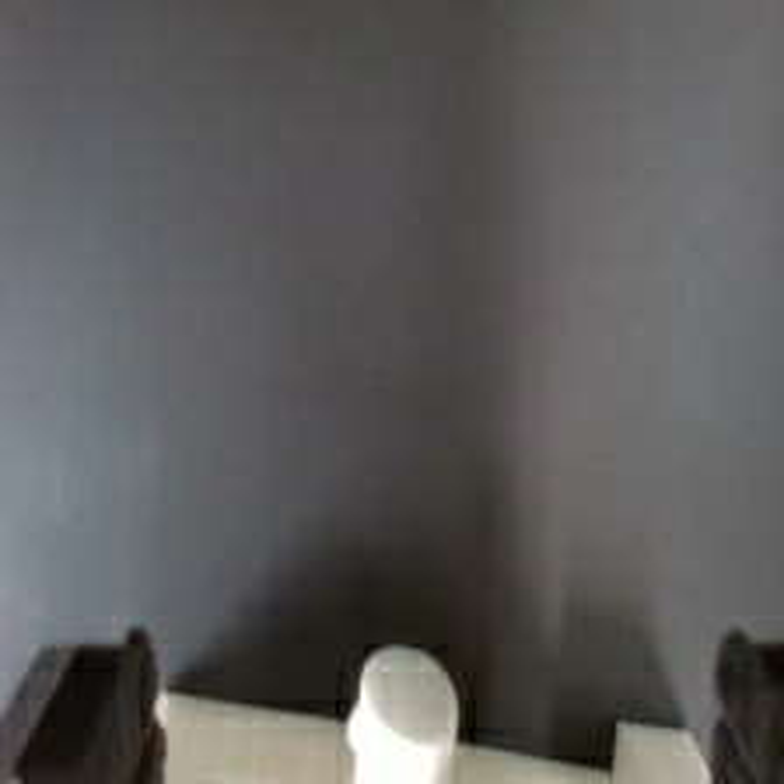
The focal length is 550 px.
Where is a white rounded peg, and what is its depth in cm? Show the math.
Pixel: (404, 712)
Edges: (351, 714), (456, 714)
Size in the image = 456 − 351 = 105 px
True size ≈ 2.2 cm
Distance from the camera = focal length × true size ÷ size in the image = 550 × 2.2 ÷ 105 = 11.5 cm
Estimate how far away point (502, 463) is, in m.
0.139
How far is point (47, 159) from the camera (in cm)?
12.5
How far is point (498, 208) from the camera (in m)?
0.130
